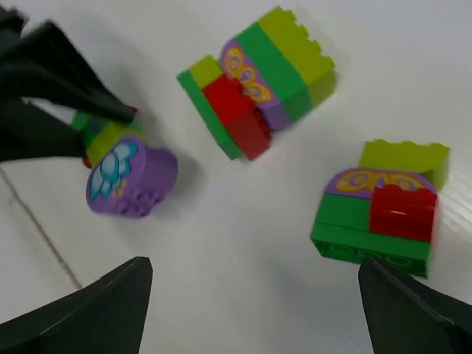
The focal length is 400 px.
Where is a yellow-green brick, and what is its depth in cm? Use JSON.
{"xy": [316, 68], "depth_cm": 25.4}
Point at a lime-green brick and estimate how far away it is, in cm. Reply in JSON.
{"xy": [194, 92], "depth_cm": 27.0}
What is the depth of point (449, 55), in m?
0.248
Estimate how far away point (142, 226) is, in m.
0.346
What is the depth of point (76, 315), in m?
0.092
